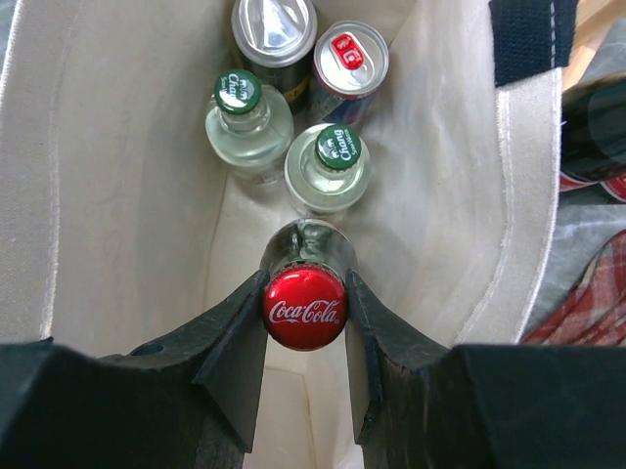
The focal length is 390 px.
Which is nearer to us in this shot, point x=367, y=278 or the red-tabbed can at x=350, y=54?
It looks like the red-tabbed can at x=350, y=54 is nearer.
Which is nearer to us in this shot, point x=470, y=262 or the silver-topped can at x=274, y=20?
It looks like point x=470, y=262 is nearer.
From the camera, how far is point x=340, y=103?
Around 27.7 centimeters.
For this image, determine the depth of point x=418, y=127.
Around 25.8 centimeters.
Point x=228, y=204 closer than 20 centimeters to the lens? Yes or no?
no
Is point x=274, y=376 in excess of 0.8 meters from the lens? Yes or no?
no
